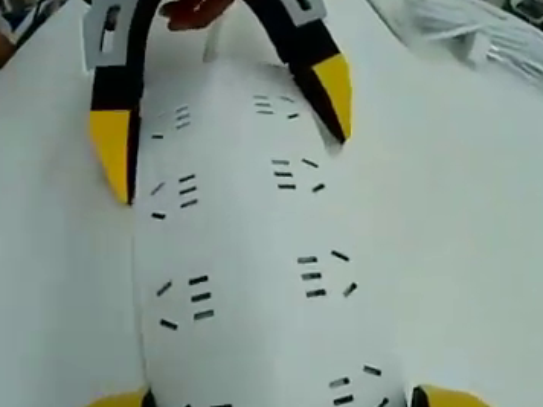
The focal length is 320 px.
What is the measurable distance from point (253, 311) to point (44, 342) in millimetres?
115

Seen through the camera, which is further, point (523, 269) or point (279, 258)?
point (523, 269)

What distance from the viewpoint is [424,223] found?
6.32 inches

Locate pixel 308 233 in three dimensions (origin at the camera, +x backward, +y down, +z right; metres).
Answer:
(-0.123, 0.012, 0.014)

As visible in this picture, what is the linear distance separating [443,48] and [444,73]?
0.189 feet

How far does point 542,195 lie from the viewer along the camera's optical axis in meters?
0.178

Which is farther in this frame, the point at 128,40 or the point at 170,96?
the point at 170,96

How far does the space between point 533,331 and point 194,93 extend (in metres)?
0.230

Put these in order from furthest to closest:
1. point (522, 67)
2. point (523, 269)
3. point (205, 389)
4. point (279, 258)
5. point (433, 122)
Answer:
point (522, 67)
point (433, 122)
point (523, 269)
point (279, 258)
point (205, 389)

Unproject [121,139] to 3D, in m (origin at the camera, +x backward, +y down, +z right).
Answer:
(-0.140, -0.032, -0.071)

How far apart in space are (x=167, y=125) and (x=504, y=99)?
0.285m

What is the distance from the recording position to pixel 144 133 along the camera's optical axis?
15.7cm

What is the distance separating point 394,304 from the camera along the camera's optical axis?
137 millimetres

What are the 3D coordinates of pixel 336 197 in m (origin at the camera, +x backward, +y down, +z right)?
(-0.138, -0.003, 0.028)

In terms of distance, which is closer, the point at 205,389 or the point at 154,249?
the point at 205,389

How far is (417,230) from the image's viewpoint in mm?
158

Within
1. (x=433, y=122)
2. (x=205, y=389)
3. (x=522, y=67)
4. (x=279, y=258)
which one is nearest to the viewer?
(x=205, y=389)

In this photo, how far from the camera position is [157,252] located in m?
0.121

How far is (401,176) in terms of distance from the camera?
0.577 feet

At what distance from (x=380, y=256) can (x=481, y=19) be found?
0.289 m

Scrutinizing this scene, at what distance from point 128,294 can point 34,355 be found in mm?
66

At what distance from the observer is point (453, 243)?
15.5 cm

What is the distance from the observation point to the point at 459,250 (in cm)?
15.2
